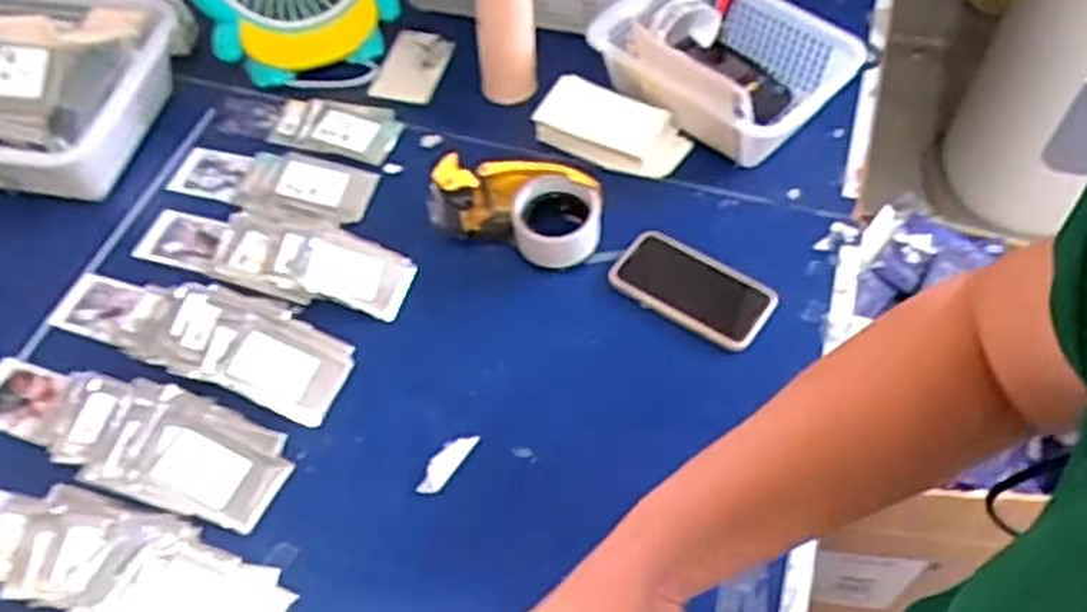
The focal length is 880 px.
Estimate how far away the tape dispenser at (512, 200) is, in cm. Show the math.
Edge pixels: (427, 203), (601, 219)
Physical size across the line of sight ~ 17.8 cm
Size in pixels = sqrt((601 - 427)**2 + (219 - 203)**2) = 175 px
Distance from the camera = focal length * physical size / size in pixels = 880 * 17.8 / 175 = 89.5 cm
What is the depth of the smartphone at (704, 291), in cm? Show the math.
Edge pixels: (621, 254), (763, 327)
Physical size across the line of sight ~ 15.7 cm
Size in pixels = sqrt((763 - 621)**2 + (327 - 254)**2) = 160 px
Distance from the camera = focal length * physical size / size in pixels = 880 * 15.7 / 160 = 86.3 cm
